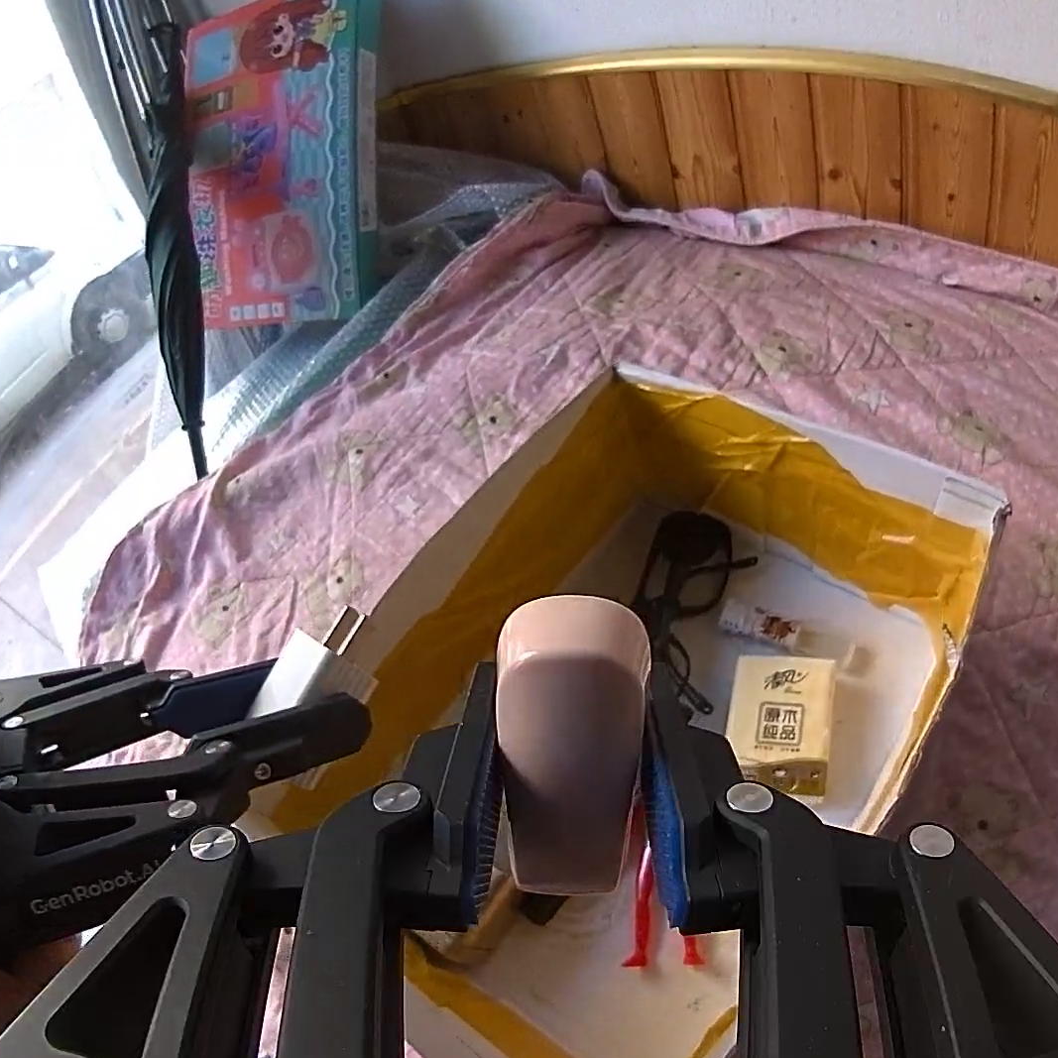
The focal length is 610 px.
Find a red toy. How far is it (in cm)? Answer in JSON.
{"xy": [642, 916], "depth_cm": 24.8}
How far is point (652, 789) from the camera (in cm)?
9.1
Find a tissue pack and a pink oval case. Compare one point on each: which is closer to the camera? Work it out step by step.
Tissue pack: at (781, 712), depth ~ 28.1 cm
Pink oval case: at (569, 747), depth ~ 9.5 cm
Compare the depths: 9.5 < 28.1
Closer: pink oval case
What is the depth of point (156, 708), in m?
0.153
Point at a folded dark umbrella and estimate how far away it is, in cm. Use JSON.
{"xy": [172, 193], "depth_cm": 57.6}
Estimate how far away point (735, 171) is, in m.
0.576
